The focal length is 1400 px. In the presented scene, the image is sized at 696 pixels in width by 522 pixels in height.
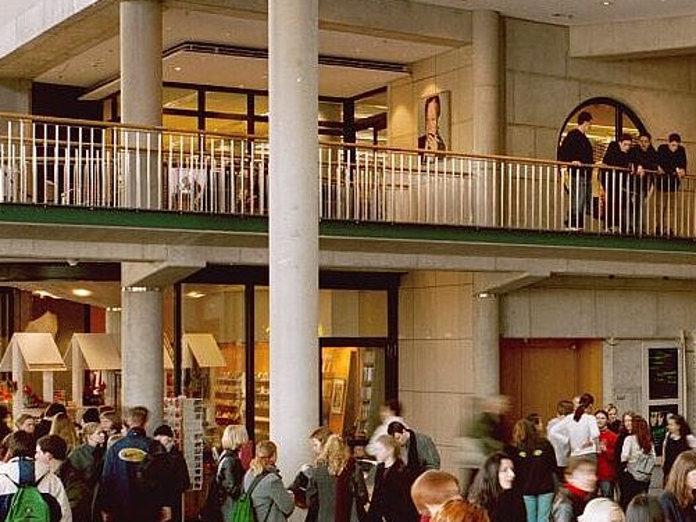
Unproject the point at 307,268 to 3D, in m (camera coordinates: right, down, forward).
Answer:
(-0.40, 0.08, 15.01)

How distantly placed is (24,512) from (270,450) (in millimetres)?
2267

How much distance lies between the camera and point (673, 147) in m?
21.9

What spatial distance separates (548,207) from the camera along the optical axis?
2072 cm

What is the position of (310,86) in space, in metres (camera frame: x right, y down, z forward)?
(-0.37, -1.85, 15.19)

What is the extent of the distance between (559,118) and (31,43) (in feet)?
28.7

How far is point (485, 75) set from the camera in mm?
22268

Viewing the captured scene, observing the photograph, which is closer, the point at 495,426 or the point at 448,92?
the point at 495,426

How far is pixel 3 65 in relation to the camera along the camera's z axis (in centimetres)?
2640

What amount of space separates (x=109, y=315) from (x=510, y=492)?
51.7 ft

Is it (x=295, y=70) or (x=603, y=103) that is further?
(x=603, y=103)

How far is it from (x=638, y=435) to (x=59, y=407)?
6.59 meters

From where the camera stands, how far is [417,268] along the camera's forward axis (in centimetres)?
1925

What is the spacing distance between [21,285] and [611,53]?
1012 centimetres

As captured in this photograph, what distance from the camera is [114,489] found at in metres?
12.8

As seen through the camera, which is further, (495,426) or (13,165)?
(13,165)

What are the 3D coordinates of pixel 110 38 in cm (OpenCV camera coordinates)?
(-379, -361, 2370)

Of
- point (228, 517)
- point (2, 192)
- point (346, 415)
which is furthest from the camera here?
point (346, 415)

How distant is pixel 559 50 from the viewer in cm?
2323

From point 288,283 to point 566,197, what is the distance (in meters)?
7.03

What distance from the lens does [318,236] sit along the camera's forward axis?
16635 mm

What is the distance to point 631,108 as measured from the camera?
946 inches

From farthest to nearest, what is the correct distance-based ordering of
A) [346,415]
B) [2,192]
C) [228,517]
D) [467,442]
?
1. [346,415]
2. [2,192]
3. [467,442]
4. [228,517]
